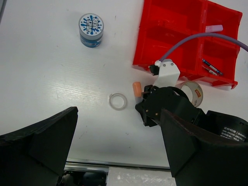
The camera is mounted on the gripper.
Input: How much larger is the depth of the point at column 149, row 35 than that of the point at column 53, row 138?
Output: Approx. 37.4 centimeters
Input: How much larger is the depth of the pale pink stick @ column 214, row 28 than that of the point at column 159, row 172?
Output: Approx. 7.2 centimeters
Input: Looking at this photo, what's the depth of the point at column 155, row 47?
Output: Approx. 49.1 centimeters
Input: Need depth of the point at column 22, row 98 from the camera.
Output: Approx. 39.5 centimeters
